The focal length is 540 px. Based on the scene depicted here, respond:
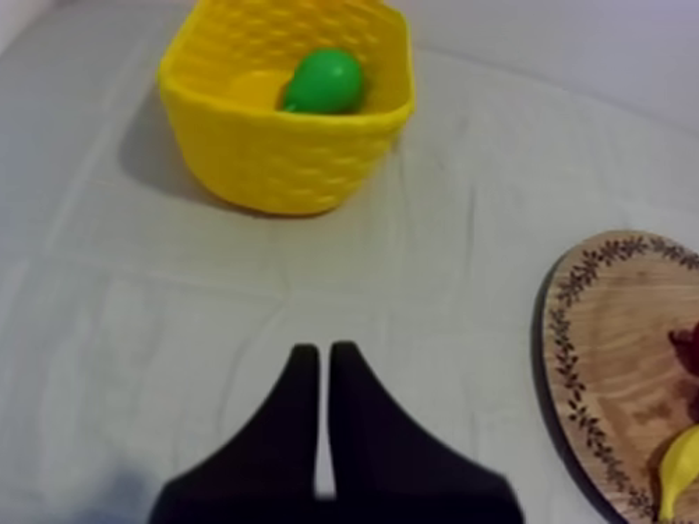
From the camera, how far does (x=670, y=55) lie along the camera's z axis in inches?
24.12

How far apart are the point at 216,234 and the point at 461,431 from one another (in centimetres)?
24.6

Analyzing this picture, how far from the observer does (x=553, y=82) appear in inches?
26.47

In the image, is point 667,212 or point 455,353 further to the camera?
point 667,212

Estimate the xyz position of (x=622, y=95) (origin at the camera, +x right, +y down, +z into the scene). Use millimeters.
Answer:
(393, -237, 673)

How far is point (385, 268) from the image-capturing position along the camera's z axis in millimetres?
444

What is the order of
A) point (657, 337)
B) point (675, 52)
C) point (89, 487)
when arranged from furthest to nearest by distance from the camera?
point (675, 52) → point (657, 337) → point (89, 487)

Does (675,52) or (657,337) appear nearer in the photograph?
(657,337)

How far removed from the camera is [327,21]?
0.510m

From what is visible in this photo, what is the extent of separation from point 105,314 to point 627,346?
0.431 m

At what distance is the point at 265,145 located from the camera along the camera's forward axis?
0.376 m

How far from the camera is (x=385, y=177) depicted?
0.511 meters

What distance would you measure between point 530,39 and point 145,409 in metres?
0.618

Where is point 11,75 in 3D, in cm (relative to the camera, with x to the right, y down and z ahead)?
(-39.4, -22.2, 51.7)

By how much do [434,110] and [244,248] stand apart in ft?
0.940

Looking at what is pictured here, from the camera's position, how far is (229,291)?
40.4 cm

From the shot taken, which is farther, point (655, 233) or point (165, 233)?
point (655, 233)

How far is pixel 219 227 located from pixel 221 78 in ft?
0.542

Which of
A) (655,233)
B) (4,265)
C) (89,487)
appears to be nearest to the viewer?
(89,487)

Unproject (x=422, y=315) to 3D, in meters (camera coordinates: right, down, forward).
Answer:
(0.057, 0.042, 0.419)

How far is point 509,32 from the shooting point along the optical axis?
0.633 metres

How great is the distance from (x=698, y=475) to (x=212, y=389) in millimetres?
391

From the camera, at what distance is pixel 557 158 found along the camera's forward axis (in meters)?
0.574
